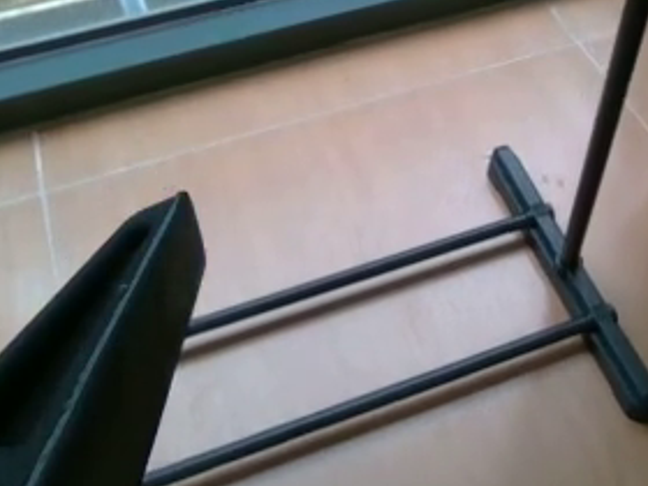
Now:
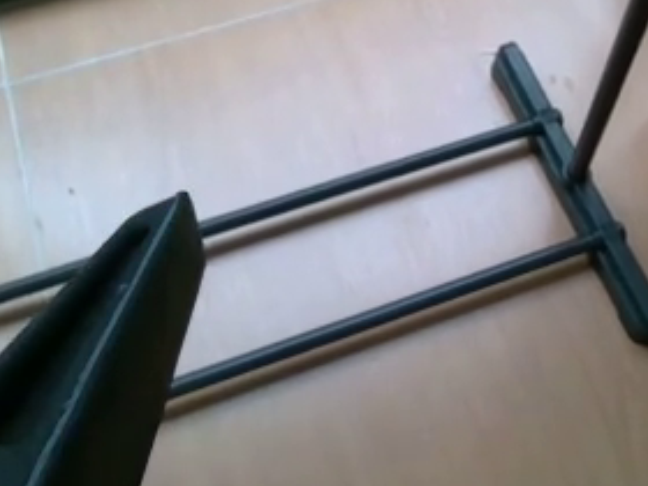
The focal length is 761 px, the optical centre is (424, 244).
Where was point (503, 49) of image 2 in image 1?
[497, 152]
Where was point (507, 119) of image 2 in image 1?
[503, 214]
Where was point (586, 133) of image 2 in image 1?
[574, 220]
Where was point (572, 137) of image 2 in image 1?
[563, 227]
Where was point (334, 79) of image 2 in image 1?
[341, 182]
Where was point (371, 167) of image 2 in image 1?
[375, 260]
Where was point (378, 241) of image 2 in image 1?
[382, 328]
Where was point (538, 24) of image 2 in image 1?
[530, 130]
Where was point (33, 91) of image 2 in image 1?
[66, 198]
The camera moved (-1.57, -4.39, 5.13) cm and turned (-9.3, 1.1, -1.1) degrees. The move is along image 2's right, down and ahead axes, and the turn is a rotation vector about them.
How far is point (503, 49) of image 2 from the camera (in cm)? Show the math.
Match in image 1: (497, 152)
Lens distortion: small
Corrected for the turn = (497, 152) rotated by (9.3, -1.1, 1.1) degrees = (487, 25)
Parallax in y = 25 − 49 = -24 px
Pixels from centre = 25 − 244 = -219 px
Depth = (focal length × move down − pixels from centre × move ahead) ÷ parallax = (761 × (-4.39) − (-219) × 5.13) ÷ (-24) = (-3340.79 − (-1123.47)) ÷ (-24) = -2217.32 ÷ (-24) = 92.4 cm
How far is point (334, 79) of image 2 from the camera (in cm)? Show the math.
Match in image 1: (341, 182)
Lens distortion: small
Corrected for the turn = (341, 182) rotated by (9.3, -1.1, 1.1) degrees = (326, 53)
Parallax in y = 53 − 79 = -26 px
Pixels from centre = 53 − 244 = -191 px
Depth = (focal length × move down − pixels from centre × move ahead) ÷ parallax = (761 × (-4.39) − (-191) × 5.13) ÷ (-26) = (-3340.79 − (-979.83)) ÷ (-26) = -2360.96 ÷ (-26) = 90.8 cm
